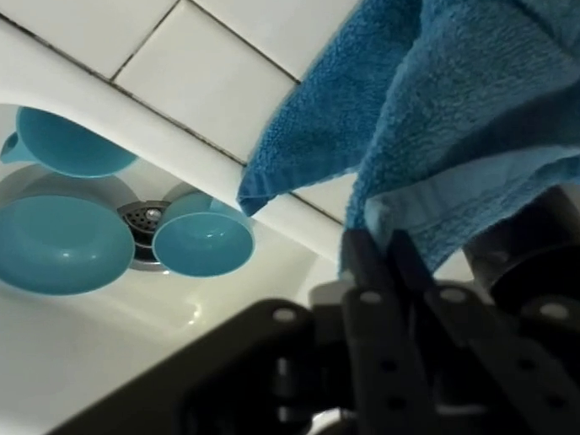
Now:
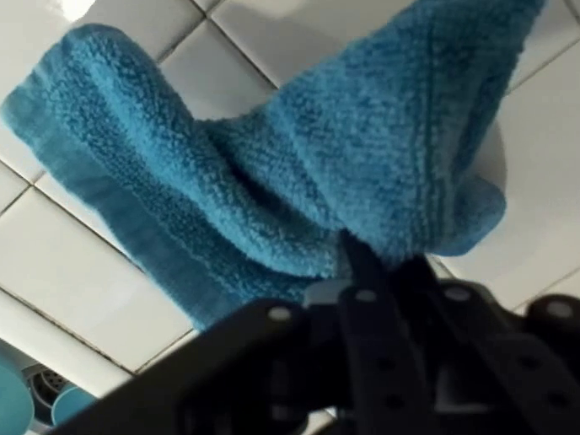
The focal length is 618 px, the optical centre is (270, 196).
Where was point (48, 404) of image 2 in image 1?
[144, 244]
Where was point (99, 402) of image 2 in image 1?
on the gripper
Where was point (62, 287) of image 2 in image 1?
[213, 105]
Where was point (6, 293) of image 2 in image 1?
[158, 117]
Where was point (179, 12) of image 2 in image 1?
out of view
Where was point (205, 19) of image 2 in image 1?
out of view
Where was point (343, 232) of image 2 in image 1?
moved
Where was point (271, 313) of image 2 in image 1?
on the gripper
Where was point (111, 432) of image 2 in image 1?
on the gripper
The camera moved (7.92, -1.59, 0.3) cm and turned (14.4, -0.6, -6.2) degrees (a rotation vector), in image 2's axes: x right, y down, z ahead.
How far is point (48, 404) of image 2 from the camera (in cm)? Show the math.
Same point in image 1: (144, 244)
Lens distortion: small
Without the rotation = (144, 244) rotated by (-14.4, 0.6, 6.2) degrees = (131, 392)
Shift in x = 131 - 48 = 83 px
Pixels from centre = 131 - 270 = -139 px
Depth = (focal length × move right - pixels from centre × move ahead) / shift = (618 × 7.92 - (-139) × 0.3) / 83 = (4894.56 - (-41.7)) / 83 = 4936.26 / 83 = 59.5 cm
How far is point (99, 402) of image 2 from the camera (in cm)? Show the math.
Same point in image 1: it moves with the camera, so can't triangulate
Depth ≈ 9.6 cm
